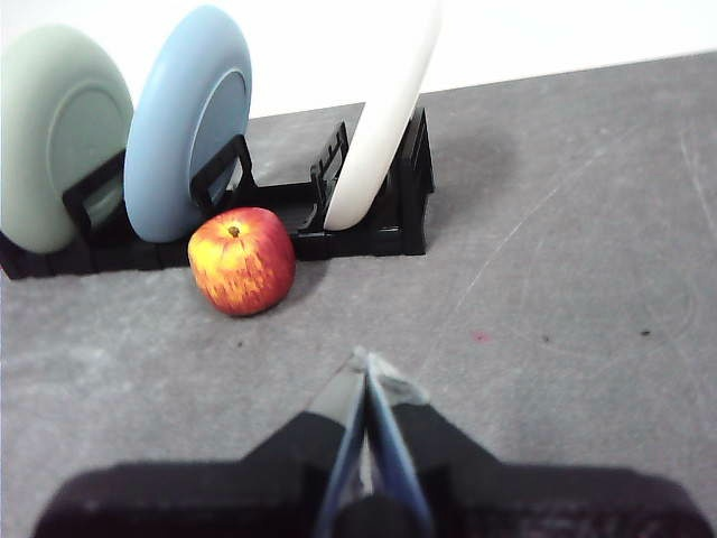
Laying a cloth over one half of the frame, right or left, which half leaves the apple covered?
left

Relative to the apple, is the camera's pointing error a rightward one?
yes

